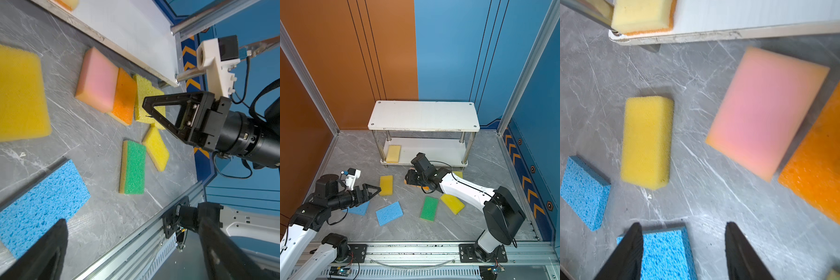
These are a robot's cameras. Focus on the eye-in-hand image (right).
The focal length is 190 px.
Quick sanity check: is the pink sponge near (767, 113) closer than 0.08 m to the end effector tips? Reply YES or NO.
NO.
